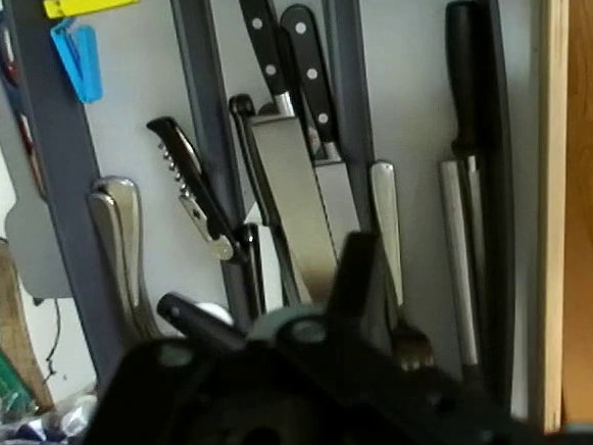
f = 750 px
Say whether the spot at column 106, row 12 is located less than 100 centimetres from the camera that shot this.

yes

How far away does the spot at column 51, row 437 sit from the point where this was shot?

68.9 centimetres

Distance of the spot at column 51, row 437 relative to the spot at column 125, row 375?

62.4 centimetres

For this image, determine the depth of the spot at column 125, row 375.

11.1 centimetres

What's the distance between the spot at column 194, row 377 and the spot at column 313, row 16?

45.4 centimetres

